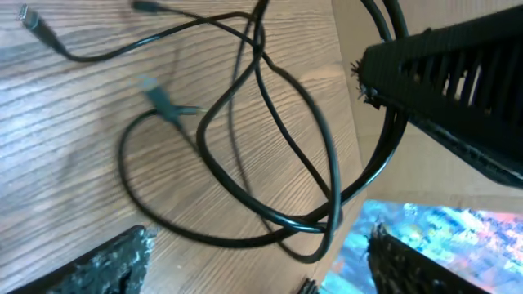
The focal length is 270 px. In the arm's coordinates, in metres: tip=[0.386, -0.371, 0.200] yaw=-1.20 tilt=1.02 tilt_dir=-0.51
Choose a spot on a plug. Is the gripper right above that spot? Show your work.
Plug: at (163, 96)
Where the gripper would land: (70, 202)
Error right in the image ≈ 0.079 m
Error up in the image ≈ 0.112 m
Image right, in the arm's axes = (cos(yaw), sin(yaw)) = (cos(-1.20), sin(-1.20)) = (0.362, -0.932)
Image up, in the arm's axes = (-sin(yaw), cos(yaw)) = (0.932, 0.362)
Move = error right × image right + error up × image up = 0.079 × (0.362, -0.932) + 0.112 × (0.932, 0.362) = (0.133, -0.033) m
Goal = tip + move = (0.386, -0.371) + (0.133, -0.033) = (0.519, -0.404) m
Distance to move = √(0.133² + (-0.033)²) = 0.137 m
Lined up (within 0.02 m)? 0.137 ≥ 0.02, so no
